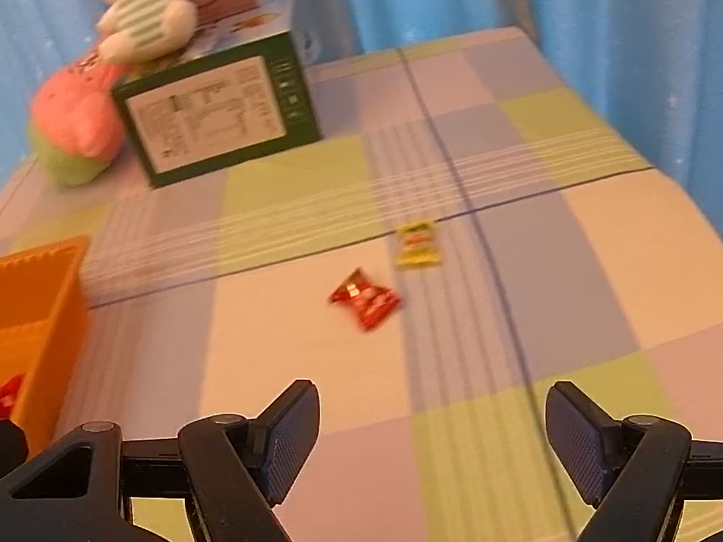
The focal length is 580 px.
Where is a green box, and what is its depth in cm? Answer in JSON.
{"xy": [225, 113], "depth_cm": 56.3}
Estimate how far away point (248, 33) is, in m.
0.55
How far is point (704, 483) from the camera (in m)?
0.08
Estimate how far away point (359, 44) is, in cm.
82.6
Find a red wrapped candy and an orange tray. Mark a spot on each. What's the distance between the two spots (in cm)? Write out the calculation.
Red wrapped candy: at (366, 300), depth ≈ 40.4 cm
Orange tray: at (39, 276), depth ≈ 43.7 cm
Offset in the image plane ≈ 30.9 cm
Depth offset = 43.7 − 40.4 = 3.3 cm
Distance = √(offset in the image plane² + depth offset²) = √(30.9² + 3.3²) = 31.1 cm
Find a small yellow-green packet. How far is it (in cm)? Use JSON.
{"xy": [417, 245], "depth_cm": 44.5}
